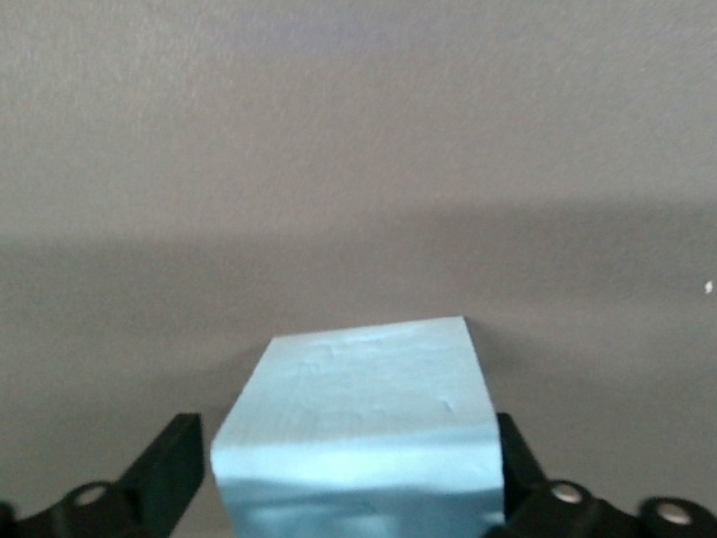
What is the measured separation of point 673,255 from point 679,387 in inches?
1.76

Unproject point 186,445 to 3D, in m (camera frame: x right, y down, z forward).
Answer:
(-0.049, 0.050, 0.141)

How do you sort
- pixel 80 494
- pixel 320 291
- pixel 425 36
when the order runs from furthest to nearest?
pixel 320 291, pixel 425 36, pixel 80 494

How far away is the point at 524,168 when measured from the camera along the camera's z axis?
0.463 ft

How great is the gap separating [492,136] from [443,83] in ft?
0.067

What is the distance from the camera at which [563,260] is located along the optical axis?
14.8 cm

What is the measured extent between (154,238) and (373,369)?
77 mm

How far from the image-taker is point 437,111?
0.452 ft

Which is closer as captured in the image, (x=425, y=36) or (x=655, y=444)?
(x=425, y=36)

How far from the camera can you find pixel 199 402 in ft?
0.539

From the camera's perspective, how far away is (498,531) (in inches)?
3.46

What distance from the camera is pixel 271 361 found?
0.469ft

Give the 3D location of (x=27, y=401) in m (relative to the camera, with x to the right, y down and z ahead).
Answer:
(-0.111, 0.044, 0.166)

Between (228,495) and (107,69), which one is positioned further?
(107,69)

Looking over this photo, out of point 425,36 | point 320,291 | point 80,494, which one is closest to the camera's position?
point 80,494

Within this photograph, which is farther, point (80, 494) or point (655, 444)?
point (655, 444)

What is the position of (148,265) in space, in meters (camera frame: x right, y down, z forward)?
(-0.065, -0.001, 0.152)

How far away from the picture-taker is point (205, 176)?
14.5 centimetres

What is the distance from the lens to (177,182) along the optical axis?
0.477ft

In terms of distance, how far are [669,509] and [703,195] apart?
91 millimetres

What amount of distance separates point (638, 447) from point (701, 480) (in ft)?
0.085

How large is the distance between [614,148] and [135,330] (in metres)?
0.155

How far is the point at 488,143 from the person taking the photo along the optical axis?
0.140 m
